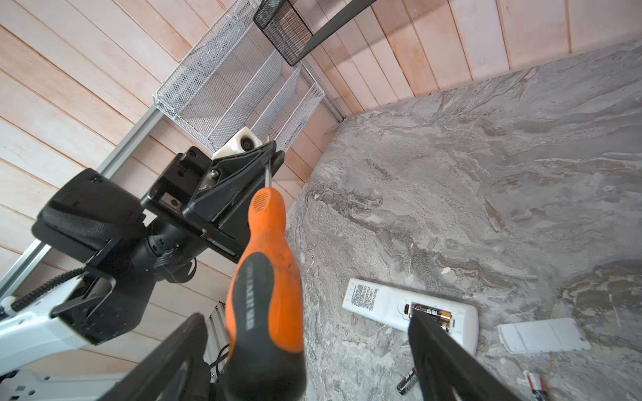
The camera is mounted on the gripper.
Query: What advance is still needed to bring the fingertips level with the white remote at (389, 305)?
Result: ~155 mm
Query: How far left or right should I steer the arm to line up with the white remote?
Result: Right: 119 mm
